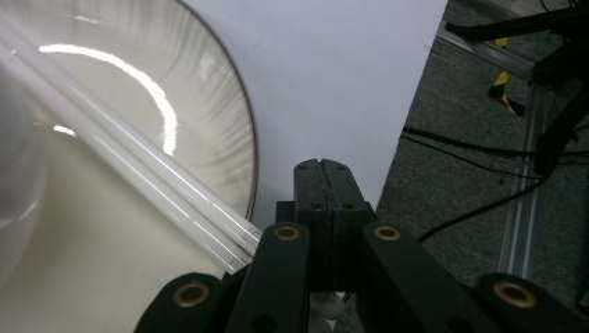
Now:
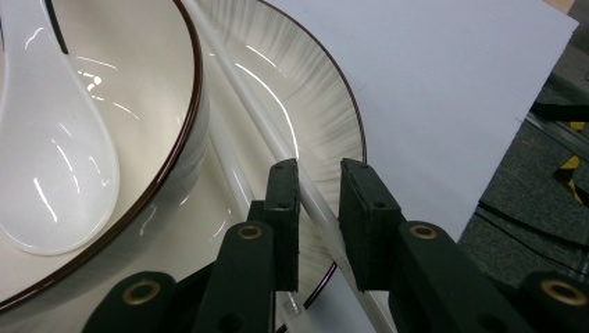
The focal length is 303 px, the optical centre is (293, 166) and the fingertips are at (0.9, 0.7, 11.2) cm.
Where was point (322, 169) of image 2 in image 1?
[210, 151]
